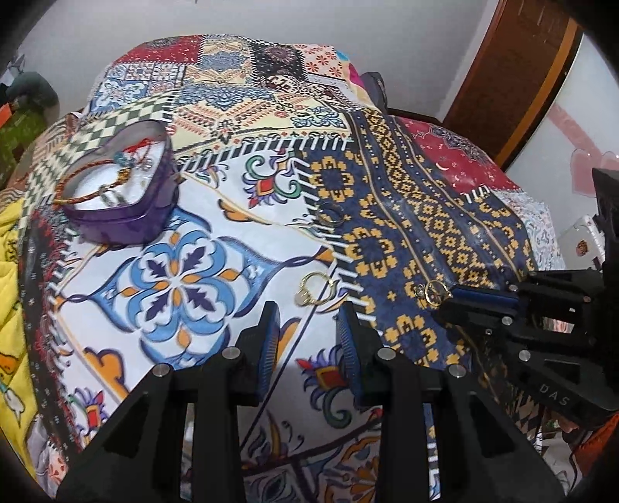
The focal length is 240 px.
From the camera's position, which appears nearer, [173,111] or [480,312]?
[480,312]

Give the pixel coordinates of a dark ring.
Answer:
[331,215]

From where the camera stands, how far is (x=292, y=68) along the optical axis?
49.0cm

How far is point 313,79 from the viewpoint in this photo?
1.679 feet

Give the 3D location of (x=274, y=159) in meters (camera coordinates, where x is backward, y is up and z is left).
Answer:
(-0.176, 0.071, 0.028)

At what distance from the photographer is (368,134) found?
22.0cm

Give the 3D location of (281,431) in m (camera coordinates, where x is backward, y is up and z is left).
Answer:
(-0.085, -0.083, 0.013)

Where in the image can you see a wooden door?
(515, 77)

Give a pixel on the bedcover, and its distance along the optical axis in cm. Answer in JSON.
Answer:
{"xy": [426, 217], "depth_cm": 18.7}

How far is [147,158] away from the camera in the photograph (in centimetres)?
12.6

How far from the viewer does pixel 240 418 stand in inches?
3.35

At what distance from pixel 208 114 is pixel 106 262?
15.4 cm

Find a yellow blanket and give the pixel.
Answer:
(12, 294)

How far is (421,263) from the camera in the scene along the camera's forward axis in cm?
17.1

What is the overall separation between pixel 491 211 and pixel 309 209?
0.171 meters

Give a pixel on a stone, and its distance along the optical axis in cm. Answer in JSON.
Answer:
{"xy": [434, 292], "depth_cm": 15.7}

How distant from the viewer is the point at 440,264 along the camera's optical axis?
0.167m

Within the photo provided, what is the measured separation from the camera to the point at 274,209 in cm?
16.6

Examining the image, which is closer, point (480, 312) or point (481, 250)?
point (480, 312)

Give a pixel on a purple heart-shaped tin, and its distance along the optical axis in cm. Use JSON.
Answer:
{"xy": [120, 217], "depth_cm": 10.1}

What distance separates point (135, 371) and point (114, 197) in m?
0.096

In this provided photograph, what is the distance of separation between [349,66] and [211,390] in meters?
0.831

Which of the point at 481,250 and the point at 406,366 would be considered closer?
the point at 406,366
